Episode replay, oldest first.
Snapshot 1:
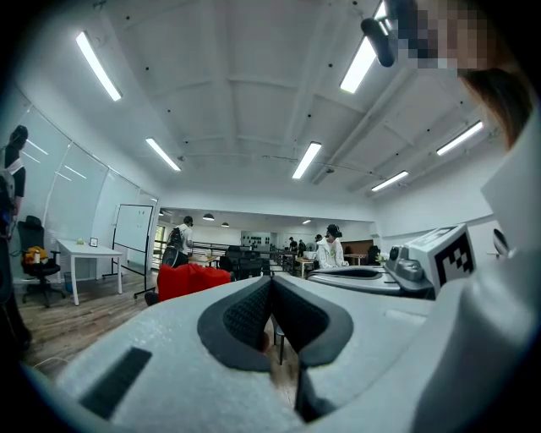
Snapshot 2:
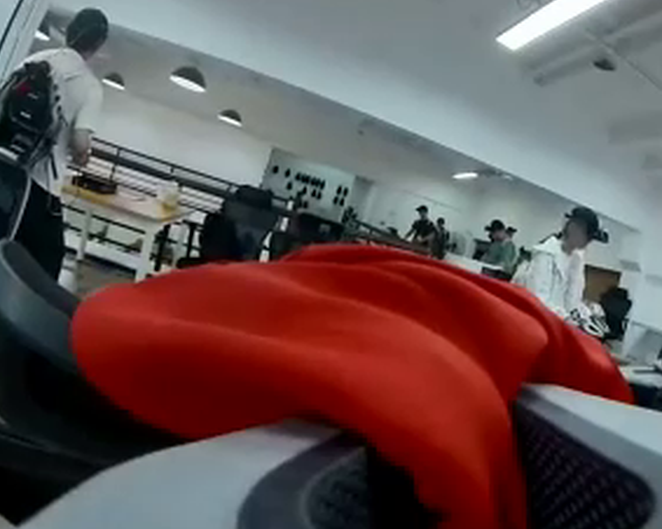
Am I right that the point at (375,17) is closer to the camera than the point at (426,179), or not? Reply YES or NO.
YES

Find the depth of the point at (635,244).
4.45 metres

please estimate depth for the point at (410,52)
3.54 metres

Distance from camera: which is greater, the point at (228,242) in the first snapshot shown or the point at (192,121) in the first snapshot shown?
the point at (228,242) in the first snapshot shown

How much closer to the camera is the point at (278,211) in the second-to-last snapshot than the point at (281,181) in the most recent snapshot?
2.48 metres

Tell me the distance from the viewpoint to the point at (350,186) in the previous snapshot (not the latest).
4.73 metres

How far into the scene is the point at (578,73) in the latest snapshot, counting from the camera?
3.17 metres

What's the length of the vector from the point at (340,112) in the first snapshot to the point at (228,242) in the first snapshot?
6.95 metres

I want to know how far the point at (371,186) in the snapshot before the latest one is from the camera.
4.43 metres

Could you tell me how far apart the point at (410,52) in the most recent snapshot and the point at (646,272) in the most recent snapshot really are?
5.17 metres

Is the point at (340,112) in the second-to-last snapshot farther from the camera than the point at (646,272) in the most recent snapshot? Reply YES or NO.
NO

